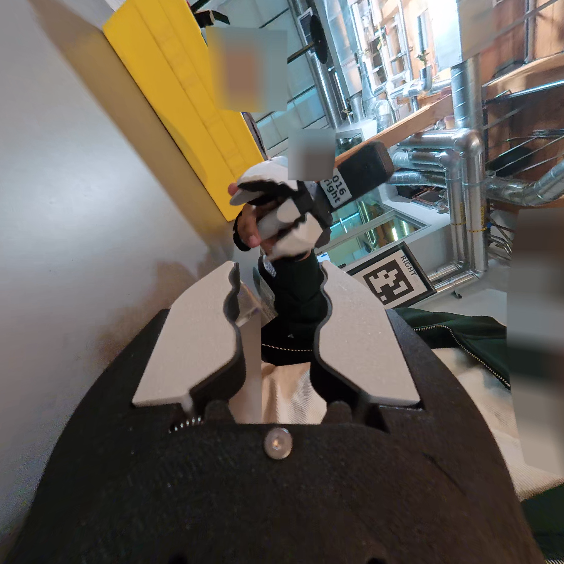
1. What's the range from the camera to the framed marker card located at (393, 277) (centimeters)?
It's roughly 99.6 centimeters from the lens.
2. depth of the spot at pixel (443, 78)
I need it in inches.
97.3 inches from the camera.
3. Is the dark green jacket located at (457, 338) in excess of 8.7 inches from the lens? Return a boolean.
true
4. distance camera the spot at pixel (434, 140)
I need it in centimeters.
I'd estimate 243.6 centimeters.
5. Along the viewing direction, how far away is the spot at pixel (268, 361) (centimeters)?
Depth: 42.3 centimeters.
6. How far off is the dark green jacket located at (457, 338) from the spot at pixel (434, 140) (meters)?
I'd say 2.902 meters.
